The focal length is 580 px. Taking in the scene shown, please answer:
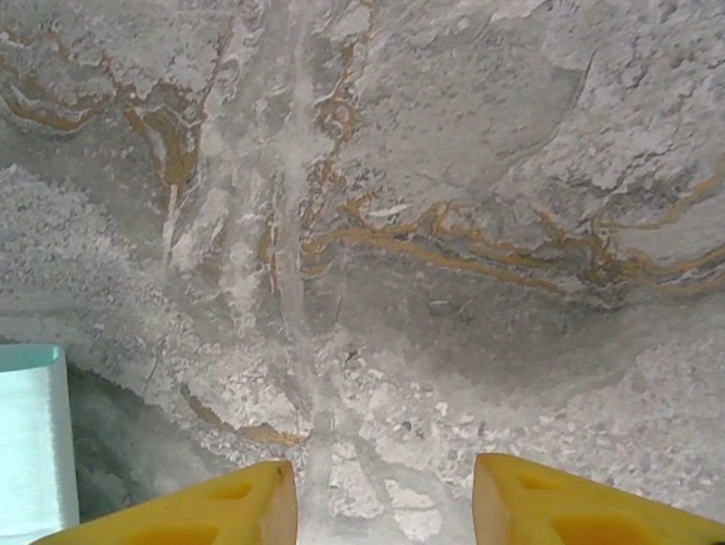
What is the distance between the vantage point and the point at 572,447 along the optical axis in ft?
0.441

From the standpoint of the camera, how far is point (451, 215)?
5.60 inches

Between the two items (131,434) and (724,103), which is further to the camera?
(131,434)

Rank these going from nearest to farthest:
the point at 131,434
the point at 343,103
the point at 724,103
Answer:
the point at 724,103, the point at 343,103, the point at 131,434

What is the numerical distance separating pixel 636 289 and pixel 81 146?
0.159 metres

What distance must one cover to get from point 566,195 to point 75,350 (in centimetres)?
14.7

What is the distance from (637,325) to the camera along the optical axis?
13.0 cm

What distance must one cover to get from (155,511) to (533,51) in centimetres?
12.3

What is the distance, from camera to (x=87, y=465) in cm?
17.6

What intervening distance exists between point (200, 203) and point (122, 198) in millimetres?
26

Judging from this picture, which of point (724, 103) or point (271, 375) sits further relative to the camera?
point (271, 375)

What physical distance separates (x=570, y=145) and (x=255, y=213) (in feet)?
0.271

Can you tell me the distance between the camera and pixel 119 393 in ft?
0.564

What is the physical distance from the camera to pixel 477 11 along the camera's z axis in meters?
0.140

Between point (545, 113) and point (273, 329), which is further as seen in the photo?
point (273, 329)

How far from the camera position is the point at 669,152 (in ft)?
0.418

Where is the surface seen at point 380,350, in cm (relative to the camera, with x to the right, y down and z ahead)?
(0.5, 2.0, 14.8)

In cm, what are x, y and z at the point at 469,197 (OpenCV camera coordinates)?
(2.6, -1.8, 14.1)

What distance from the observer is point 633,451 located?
0.428ft

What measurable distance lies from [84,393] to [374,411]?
9.1cm

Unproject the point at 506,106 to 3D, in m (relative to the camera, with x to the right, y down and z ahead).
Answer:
(0.035, -0.040, 0.138)

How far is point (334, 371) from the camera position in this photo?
0.152 m

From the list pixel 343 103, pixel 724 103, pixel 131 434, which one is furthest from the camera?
pixel 131 434
